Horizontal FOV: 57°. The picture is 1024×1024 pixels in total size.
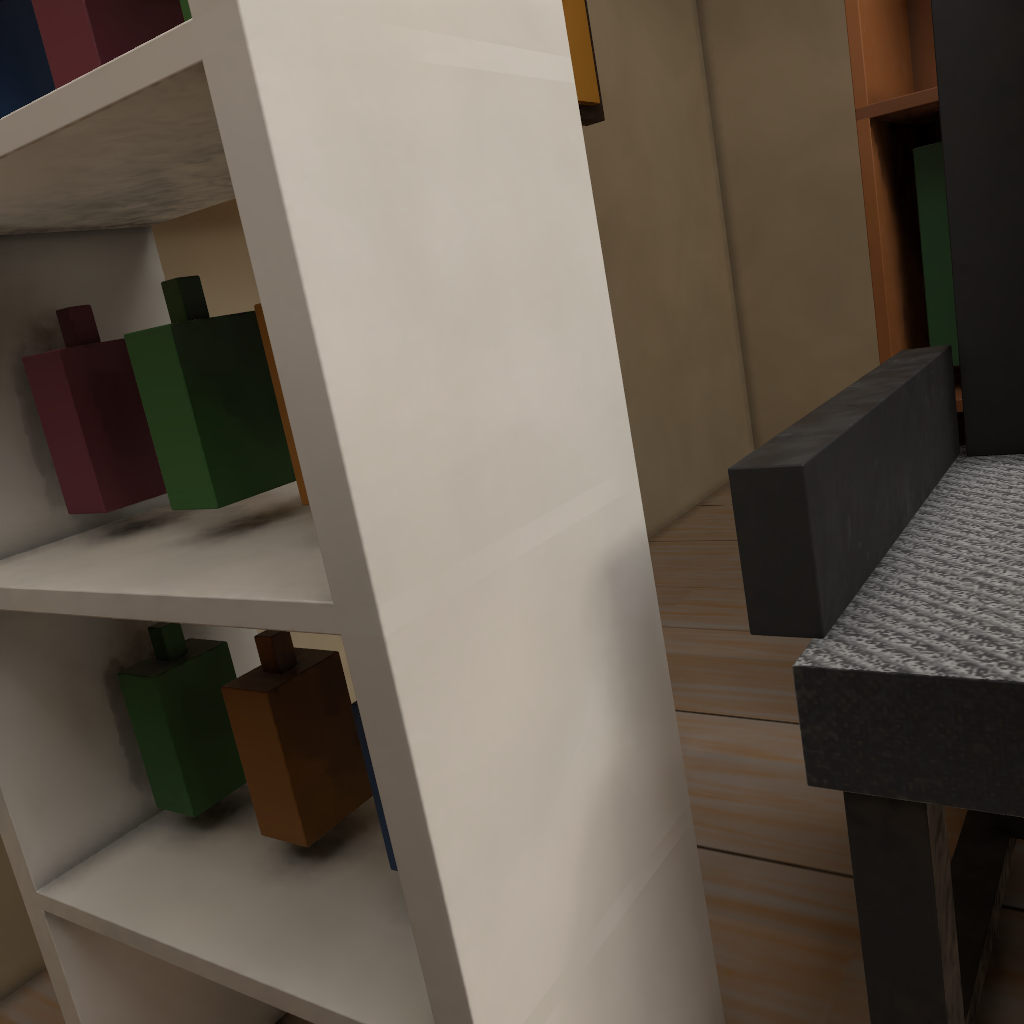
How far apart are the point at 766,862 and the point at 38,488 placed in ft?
3.652

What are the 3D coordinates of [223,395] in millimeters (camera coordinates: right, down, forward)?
(-264, -107, 863)

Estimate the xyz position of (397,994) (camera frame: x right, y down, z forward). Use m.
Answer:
(-0.091, 0.385, 0.753)

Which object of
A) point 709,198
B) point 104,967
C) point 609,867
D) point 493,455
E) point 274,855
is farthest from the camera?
point 709,198

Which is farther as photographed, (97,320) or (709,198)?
(709,198)

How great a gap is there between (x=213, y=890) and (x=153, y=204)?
2.314 feet

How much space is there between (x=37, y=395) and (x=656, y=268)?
8.589 feet

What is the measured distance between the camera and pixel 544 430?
743 millimetres

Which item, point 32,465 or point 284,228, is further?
point 32,465

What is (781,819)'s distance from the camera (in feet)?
4.927

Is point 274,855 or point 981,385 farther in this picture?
point 981,385

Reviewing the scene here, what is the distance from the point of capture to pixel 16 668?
99.7cm

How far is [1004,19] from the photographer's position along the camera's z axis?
3.375 feet

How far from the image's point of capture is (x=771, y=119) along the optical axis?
11.739 feet

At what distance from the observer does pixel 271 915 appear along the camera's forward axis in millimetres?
888

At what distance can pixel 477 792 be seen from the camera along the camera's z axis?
66.2 centimetres

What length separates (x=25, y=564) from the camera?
935 mm

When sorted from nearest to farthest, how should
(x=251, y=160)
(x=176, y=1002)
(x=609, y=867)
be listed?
1. (x=251, y=160)
2. (x=609, y=867)
3. (x=176, y=1002)

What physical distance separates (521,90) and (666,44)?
119.35 inches

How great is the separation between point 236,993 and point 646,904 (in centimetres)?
64.9

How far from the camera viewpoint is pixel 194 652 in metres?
1.060

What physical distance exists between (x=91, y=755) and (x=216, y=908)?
26.3cm

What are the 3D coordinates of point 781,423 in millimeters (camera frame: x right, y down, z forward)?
(1113, -365, 3898)
